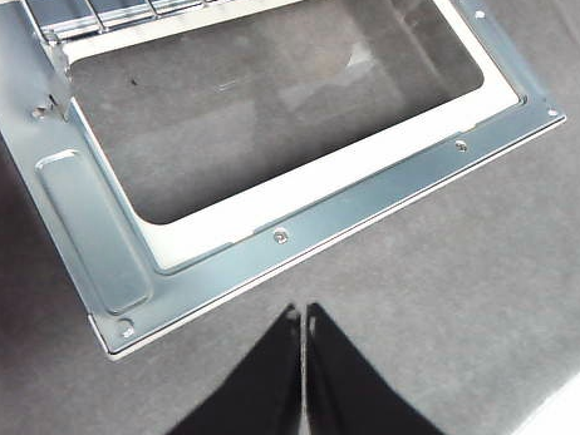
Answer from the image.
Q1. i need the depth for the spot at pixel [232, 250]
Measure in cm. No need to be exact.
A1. I'd estimate 25 centimeters.

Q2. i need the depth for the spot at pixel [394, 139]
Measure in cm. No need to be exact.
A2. I'd estimate 30 centimeters.

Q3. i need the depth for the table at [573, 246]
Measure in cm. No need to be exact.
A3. I'd estimate 36 centimeters.

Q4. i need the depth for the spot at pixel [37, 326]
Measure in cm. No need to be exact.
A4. I'd estimate 25 centimeters.

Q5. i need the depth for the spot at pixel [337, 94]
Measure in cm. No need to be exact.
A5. I'd estimate 35 centimeters.

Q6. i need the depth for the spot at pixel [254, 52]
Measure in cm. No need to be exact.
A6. I'd estimate 34 centimeters.

